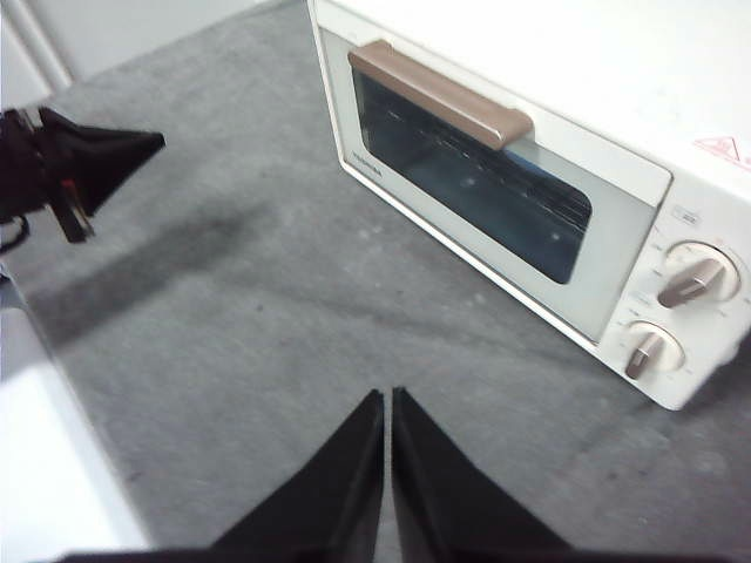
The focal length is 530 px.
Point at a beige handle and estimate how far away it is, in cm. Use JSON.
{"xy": [488, 122], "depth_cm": 29.3}
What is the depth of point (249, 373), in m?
0.427
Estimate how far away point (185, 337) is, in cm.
45.4
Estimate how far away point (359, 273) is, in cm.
48.1
